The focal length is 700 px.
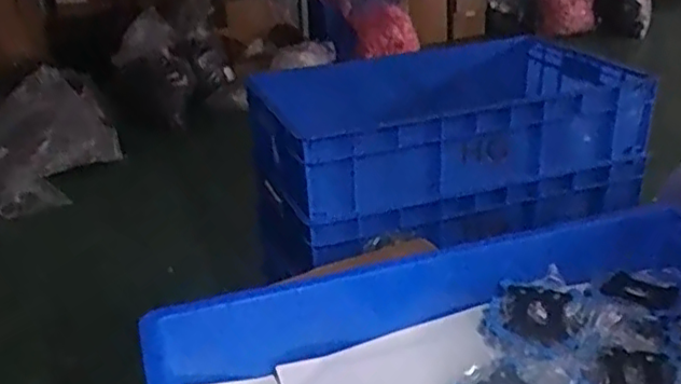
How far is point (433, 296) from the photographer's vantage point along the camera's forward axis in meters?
0.817

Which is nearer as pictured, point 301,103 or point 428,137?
point 428,137

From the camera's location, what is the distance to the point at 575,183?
3.923ft

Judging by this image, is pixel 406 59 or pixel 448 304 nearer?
pixel 448 304

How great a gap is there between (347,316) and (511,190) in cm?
48.9

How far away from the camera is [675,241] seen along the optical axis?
832 mm

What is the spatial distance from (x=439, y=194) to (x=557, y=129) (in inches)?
8.95

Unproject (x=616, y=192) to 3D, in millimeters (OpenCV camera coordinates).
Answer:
(476, 1, 1214)

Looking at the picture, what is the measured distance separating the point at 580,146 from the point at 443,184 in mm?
250

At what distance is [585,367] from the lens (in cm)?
69.7

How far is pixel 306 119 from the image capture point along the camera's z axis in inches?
52.41

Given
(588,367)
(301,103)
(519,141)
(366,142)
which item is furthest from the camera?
(301,103)

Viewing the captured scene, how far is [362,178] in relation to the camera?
1053 mm

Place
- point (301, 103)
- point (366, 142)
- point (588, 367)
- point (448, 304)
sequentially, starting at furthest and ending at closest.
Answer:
point (301, 103), point (366, 142), point (448, 304), point (588, 367)

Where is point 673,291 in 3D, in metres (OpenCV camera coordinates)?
(0.389, 0.116, 0.821)

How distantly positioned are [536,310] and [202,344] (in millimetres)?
357

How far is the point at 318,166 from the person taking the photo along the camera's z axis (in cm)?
102.7

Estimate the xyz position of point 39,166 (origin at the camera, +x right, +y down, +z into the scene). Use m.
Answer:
(-1.078, -0.091, 2.521)

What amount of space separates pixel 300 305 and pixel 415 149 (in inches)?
15.81

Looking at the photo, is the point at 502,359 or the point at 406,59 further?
the point at 406,59

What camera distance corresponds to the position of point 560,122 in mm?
1154

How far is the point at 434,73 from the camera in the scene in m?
1.406

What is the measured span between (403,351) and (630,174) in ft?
2.186
